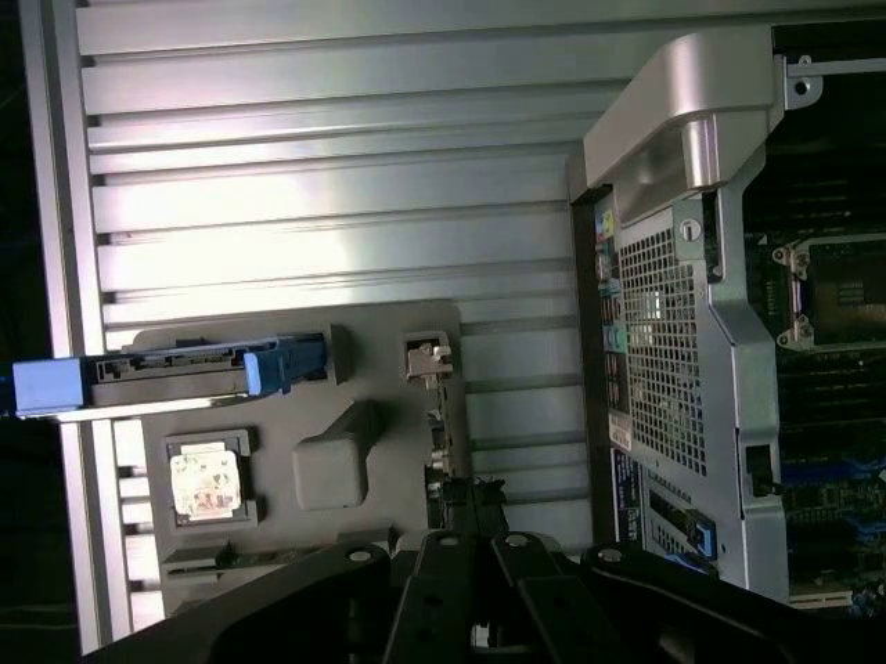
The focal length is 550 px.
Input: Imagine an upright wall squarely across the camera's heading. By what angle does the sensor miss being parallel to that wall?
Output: 89 deg
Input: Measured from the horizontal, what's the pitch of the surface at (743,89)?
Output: 3 deg
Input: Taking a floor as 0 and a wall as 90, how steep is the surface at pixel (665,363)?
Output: 89 deg
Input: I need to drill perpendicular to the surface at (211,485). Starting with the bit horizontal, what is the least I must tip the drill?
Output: 88 deg
